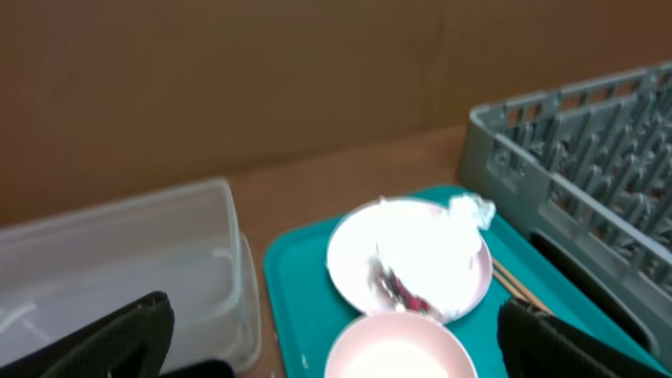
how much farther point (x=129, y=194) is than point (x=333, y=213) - 91 millimeters
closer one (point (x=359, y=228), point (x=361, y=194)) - point (x=359, y=228)
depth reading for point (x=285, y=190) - 537 millimeters
